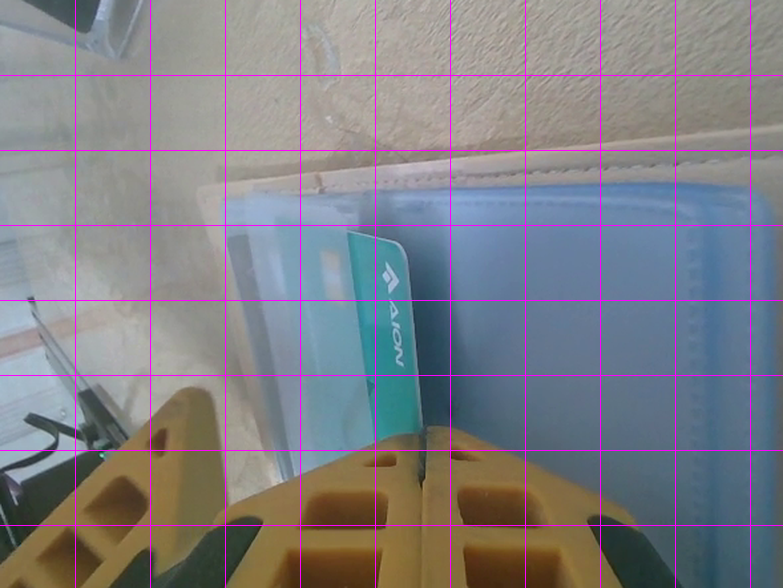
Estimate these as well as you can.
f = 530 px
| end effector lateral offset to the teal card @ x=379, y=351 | 1.0 centimetres left |
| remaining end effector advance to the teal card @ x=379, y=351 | 1.8 centimetres |
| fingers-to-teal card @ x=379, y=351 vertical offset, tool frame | 1.0 centimetres up |
